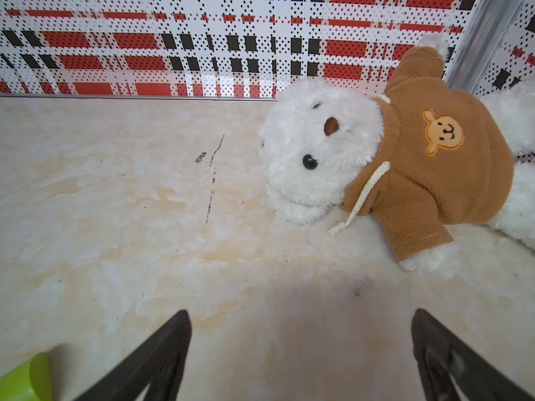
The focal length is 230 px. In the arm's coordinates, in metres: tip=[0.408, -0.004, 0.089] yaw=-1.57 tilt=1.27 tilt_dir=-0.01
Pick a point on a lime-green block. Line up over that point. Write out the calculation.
Lime-green block: at (32, 380)
Going straight down, the gripper lands at: (292, 370)
Offset right in the picture ≈ -0.149 m
Offset up in the picture ≈ -0.011 m
Picture right, in the arm's axes = (cos(yaw), sin(yaw)) = (cos(-1.57), sin(-1.57)) = (0.001, -1.000)
Picture up, in the arm's axes = (-sin(yaw), cos(yaw)) = (1.000, 0.001)
Move = offset right × picture right + offset up × picture up = -0.149 × (0.001, -1.000) + (-0.011) × (1.000, 0.001) = (-0.011, 0.149) m
Target = tip + move = (0.408, -0.004) + (-0.011, 0.149) = (0.397, 0.145) m
Length of the move = √((-0.011)² + 0.149²) = 0.149 m
Lined up to begin with (within 0.02 m)? 0.149 ≥ 0.02, so no
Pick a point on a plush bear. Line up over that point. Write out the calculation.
Plush bear: at (405, 155)
Going straight down, the gripper lands at: (292, 370)
Offset right in the picture ≈ 0.090 m
Offset up in the picture ≈ 0.126 m
Picture right, in the arm's axes = (cos(yaw), sin(yaw)) = (cos(-1.57), sin(-1.57)) = (0.001, -1.000)
Picture up, in the arm's axes = (-sin(yaw), cos(yaw)) = (1.000, 0.001)
Move = offset right × picture right + offset up × picture up = 0.090 × (0.001, -1.000) + 0.126 × (1.000, 0.001) = (0.126, -0.090) m
Target = tip + move = (0.408, -0.004) + (0.126, -0.090) = (0.534, -0.094) m
Length of the move = √(0.126² + (-0.090)²) = 0.155 m
Lined up to begin with (within 0.02 m)? 0.155 ≥ 0.02, so no
